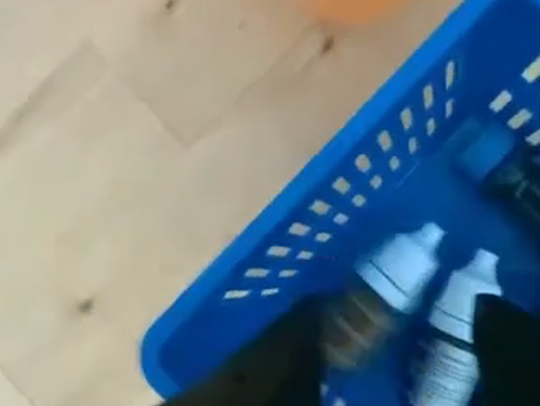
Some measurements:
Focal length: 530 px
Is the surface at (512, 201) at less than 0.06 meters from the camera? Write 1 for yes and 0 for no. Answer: 0
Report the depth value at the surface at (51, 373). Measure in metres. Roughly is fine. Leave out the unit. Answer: 0.18
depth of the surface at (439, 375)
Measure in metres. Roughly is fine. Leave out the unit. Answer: 0.15
